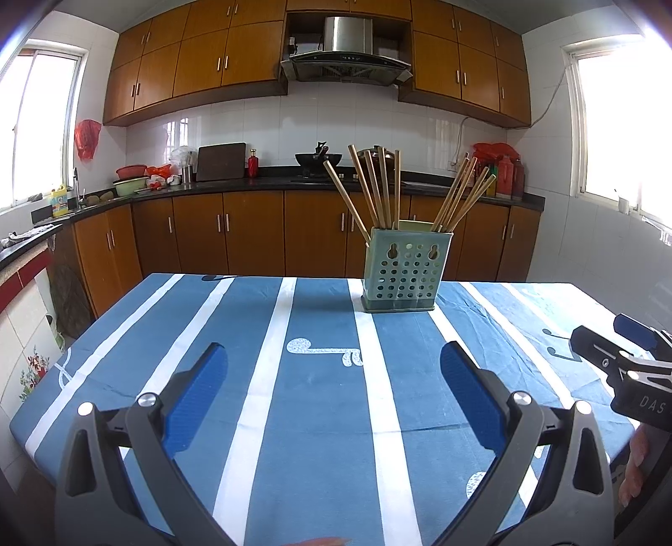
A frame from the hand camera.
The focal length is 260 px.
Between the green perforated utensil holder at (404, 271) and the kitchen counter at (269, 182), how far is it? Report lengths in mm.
1325 mm
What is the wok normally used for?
It is normally used for cooking food, such as stir-frying.
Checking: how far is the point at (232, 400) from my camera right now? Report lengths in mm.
236 mm
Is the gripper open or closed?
The gripper is open.
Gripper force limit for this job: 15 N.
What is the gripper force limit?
The gripper force limit is 15 N.
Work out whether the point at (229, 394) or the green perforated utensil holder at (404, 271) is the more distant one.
the green perforated utensil holder at (404, 271)
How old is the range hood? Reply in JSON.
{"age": null, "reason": "can't tell from the photo"}
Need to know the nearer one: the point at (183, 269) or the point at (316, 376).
the point at (316, 376)
